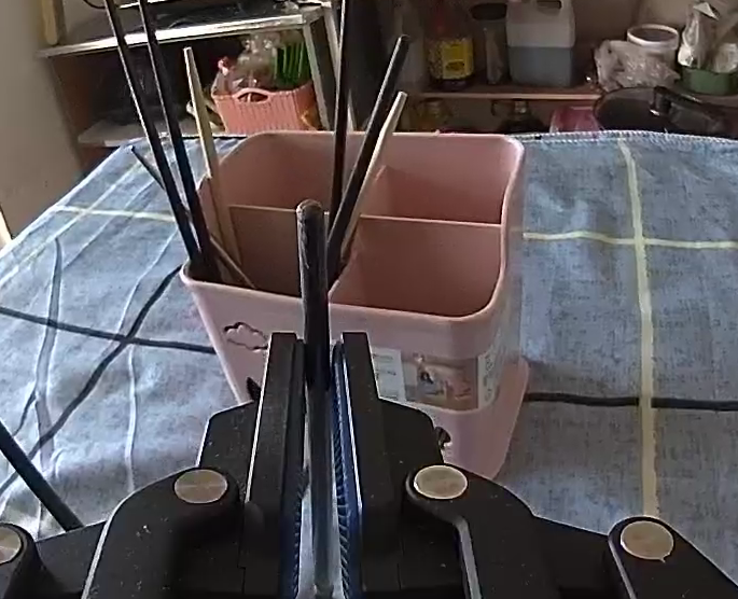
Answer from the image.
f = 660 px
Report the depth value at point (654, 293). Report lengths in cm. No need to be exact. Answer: about 39 cm
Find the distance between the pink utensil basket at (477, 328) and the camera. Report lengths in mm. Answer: about 253 mm
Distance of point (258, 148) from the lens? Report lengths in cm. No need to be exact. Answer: about 34 cm
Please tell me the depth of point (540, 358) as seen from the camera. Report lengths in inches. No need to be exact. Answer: about 15 in
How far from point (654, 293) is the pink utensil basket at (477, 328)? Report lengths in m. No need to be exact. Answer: about 0.20 m
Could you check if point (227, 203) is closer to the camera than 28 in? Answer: yes
